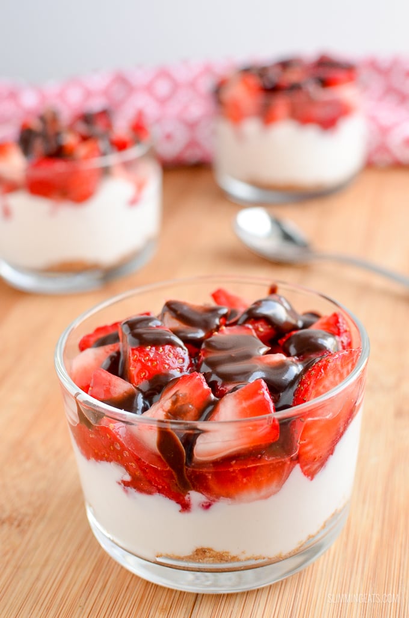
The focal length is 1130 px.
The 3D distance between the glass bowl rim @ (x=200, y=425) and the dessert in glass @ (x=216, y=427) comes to 0.4 centimeters.
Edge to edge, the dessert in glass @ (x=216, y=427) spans 9.1 centimeters.
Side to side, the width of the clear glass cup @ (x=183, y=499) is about 8.9 centimeters.
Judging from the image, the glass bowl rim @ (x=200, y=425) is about 9.1 centimeters long.
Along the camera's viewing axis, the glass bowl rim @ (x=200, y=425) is 30.1 centimeters out.
